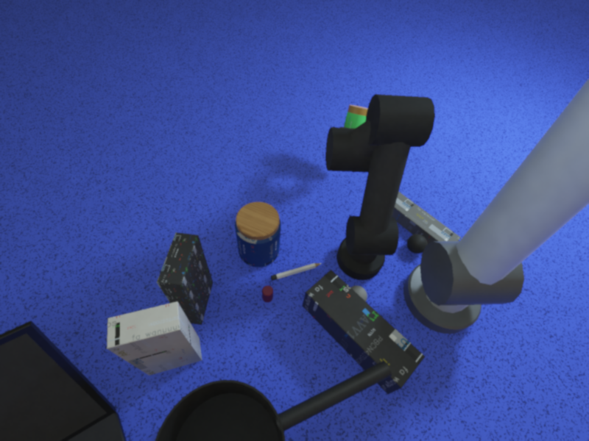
Is the cylinder at (267, 294) nearer than 100cm to the camera or not?

Yes.

Say which is nearer to the lens: the ball at (417, 243) or the box at (187, 276).

The box.

Which of pixel (82, 415) or pixel (437, 233) is the shorter distance from the camera?

Pixel (82, 415).

Is pixel (445, 292) less than 100cm away from where the picture was taken?

Yes.

Tell which is farther away: pixel (64, 406) or pixel (170, 144).

Pixel (170, 144).

how far apart pixel (445, 292) and the box at (187, 276)
[centimeters]

40.8cm.

